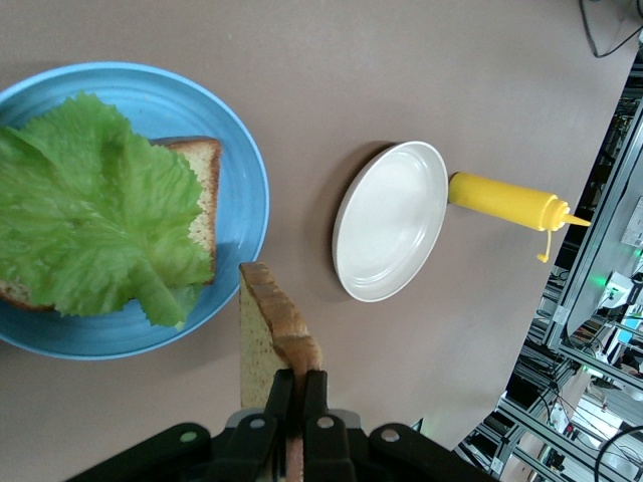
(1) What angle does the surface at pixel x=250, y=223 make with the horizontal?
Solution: Around 46 deg
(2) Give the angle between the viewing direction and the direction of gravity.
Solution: Around 48 deg
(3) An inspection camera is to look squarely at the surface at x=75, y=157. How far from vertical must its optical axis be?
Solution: Around 13 deg
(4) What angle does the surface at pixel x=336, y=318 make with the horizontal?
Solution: Around 0 deg
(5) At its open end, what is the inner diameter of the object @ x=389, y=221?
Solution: Around 187 mm
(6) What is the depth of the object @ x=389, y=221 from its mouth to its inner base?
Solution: Around 21 mm
